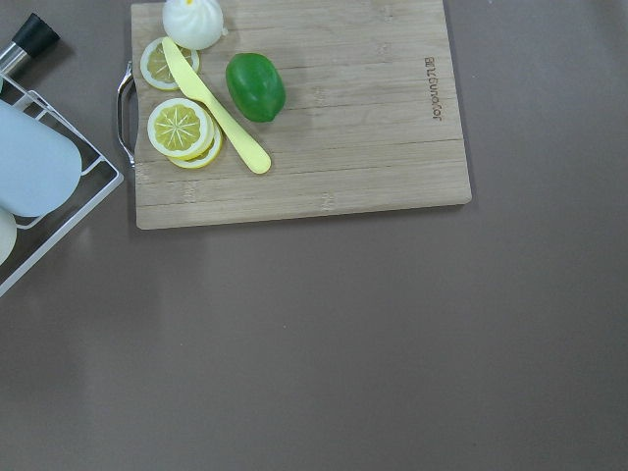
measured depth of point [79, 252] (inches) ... 17.5
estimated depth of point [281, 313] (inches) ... 17.4
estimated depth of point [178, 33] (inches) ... 17.8
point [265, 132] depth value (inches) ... 18.1
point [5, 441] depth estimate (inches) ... 16.3
